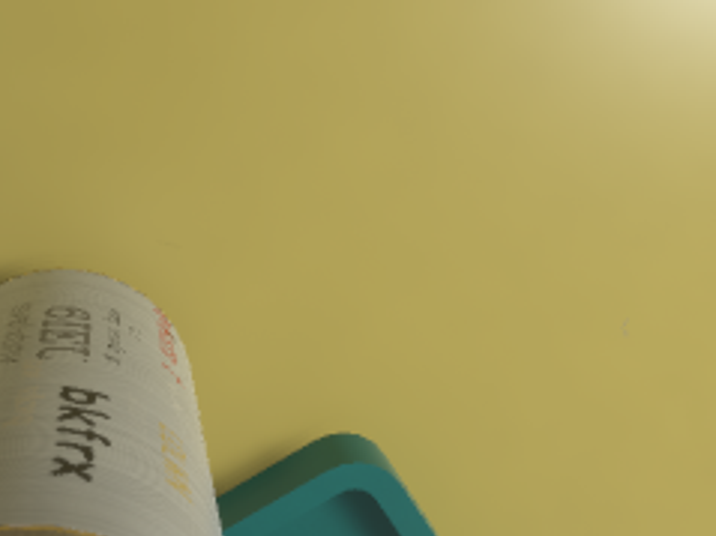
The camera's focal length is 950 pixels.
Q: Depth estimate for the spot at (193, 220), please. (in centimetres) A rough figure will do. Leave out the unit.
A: 24
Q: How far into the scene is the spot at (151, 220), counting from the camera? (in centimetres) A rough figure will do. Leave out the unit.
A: 23
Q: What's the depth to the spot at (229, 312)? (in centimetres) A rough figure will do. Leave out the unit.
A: 25
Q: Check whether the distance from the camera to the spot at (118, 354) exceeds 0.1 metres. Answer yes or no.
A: yes
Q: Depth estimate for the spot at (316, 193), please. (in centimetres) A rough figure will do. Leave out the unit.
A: 24
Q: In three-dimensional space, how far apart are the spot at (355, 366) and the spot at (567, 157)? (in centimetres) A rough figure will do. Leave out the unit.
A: 7
